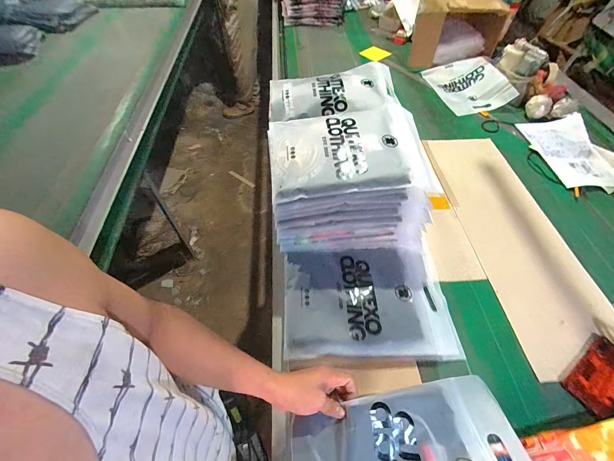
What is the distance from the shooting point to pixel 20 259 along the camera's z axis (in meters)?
0.193

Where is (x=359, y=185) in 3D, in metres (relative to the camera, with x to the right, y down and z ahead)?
(0.106, -0.092, 0.568)

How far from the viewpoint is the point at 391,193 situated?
0.577 m

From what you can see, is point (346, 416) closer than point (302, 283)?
Yes

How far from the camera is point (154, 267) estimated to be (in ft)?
5.258

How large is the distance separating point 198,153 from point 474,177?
1.978m

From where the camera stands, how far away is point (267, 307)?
151.8 centimetres

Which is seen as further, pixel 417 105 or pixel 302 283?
pixel 417 105

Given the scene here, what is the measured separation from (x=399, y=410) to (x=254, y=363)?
23.7cm

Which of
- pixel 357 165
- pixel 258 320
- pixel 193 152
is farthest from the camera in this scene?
pixel 193 152

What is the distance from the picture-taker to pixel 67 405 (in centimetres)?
19.3

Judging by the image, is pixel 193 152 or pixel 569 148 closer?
pixel 569 148

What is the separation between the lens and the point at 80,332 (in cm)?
21.6

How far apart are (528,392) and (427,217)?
15.60 inches

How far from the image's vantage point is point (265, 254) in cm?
172.9

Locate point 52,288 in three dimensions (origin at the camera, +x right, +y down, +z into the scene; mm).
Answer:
(-188, 43, 207)

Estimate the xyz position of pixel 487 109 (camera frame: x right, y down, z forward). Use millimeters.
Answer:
(754, -505, 1168)

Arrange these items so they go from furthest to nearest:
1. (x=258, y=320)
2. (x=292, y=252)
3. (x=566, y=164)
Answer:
(x=258, y=320)
(x=566, y=164)
(x=292, y=252)

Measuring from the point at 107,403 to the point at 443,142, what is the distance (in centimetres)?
112.3

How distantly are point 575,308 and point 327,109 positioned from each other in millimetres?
765

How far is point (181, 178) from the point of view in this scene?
2.070m

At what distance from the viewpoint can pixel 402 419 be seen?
432 mm

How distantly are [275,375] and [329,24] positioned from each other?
223.3cm
